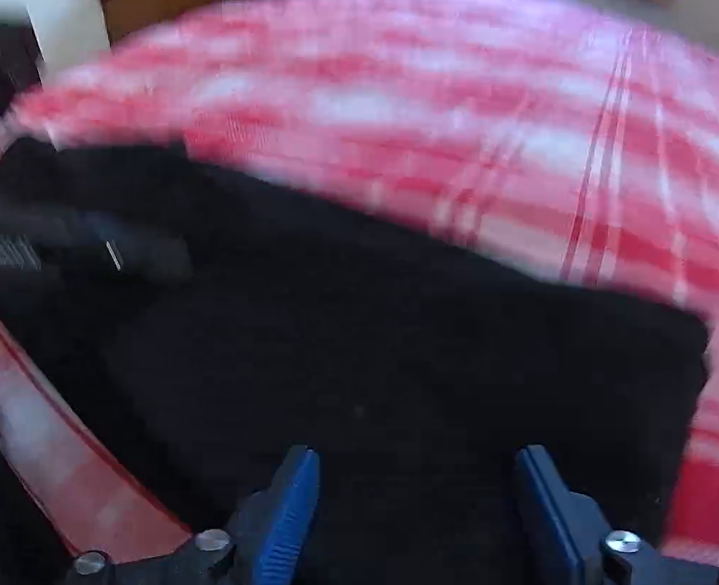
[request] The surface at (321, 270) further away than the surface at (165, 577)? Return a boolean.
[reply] True
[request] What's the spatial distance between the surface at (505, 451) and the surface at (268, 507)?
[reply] About 0.072 meters.
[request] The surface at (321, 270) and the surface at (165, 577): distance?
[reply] About 0.135 meters.
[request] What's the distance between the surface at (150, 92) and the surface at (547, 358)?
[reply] About 0.480 meters.
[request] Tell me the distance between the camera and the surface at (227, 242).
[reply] About 0.204 meters.
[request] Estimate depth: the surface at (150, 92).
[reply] About 0.416 meters.
